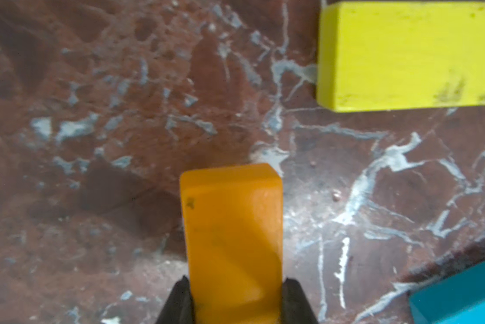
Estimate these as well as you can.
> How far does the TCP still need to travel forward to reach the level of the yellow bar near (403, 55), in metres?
0.022 metres
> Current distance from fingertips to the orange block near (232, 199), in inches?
1.4 inches
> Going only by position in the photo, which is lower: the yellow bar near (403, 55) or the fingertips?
the fingertips
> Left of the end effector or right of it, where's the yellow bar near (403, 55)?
right
